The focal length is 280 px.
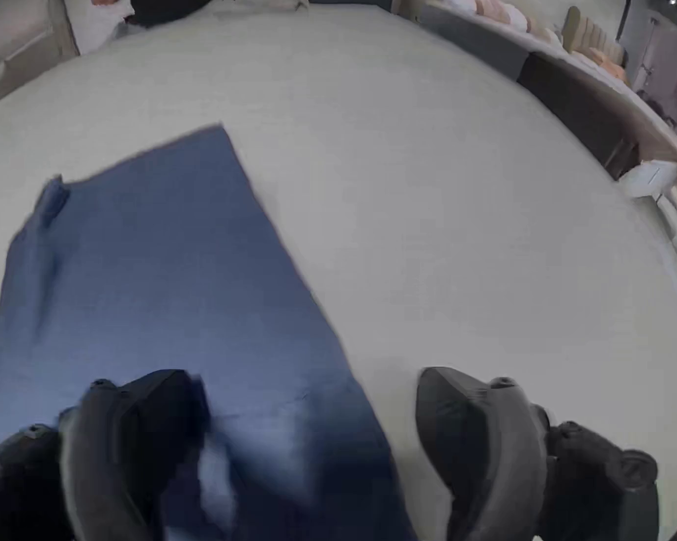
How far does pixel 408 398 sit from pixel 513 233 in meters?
0.13

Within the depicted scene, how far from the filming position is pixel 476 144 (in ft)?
0.71

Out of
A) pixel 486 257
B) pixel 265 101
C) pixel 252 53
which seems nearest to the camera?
pixel 486 257

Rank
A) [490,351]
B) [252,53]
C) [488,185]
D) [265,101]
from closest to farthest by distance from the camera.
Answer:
[490,351] → [488,185] → [265,101] → [252,53]

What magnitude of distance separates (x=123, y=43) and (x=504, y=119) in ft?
2.99

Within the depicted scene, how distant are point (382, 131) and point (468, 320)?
0.16 m

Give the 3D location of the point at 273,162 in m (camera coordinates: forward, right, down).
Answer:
(0.176, -0.044, -0.073)

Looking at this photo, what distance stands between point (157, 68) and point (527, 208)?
493 mm

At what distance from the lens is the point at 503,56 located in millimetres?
1053

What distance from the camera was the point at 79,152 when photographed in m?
0.17

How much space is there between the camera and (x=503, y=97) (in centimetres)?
30.0

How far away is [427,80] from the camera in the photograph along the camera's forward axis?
28.7 cm

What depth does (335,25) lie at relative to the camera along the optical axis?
42.8 cm

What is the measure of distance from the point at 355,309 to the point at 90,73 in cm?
67.9

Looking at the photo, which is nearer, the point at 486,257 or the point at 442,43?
the point at 486,257

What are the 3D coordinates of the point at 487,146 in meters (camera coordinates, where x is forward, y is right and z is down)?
(0.219, 0.140, -0.110)

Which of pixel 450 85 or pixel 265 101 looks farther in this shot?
pixel 450 85

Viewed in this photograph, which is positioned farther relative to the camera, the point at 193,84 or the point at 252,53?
the point at 252,53

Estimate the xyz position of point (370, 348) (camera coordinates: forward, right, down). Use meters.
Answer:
(0.121, 0.015, 0.035)

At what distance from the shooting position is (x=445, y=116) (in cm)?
23.8

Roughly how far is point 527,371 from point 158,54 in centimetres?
63.3

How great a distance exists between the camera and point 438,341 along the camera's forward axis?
12.5 centimetres

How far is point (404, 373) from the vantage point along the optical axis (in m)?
0.12
